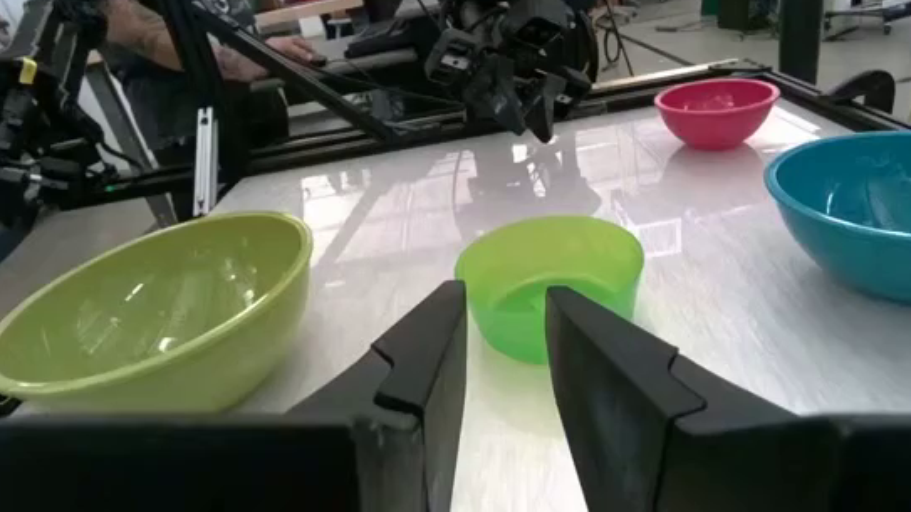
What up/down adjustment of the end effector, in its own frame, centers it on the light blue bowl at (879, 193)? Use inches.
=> down by 2.6 in
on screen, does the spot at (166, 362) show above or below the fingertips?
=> below
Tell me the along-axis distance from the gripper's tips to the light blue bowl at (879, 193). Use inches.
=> 10.4 in
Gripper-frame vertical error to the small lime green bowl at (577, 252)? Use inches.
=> down by 4.4 in
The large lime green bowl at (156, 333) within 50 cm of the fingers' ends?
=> yes
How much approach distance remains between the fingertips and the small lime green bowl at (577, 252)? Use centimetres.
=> 26.5 cm
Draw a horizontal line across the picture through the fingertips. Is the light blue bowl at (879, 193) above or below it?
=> above
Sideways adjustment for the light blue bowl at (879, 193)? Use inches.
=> right by 11.3 in
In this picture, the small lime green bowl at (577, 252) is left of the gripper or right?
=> right
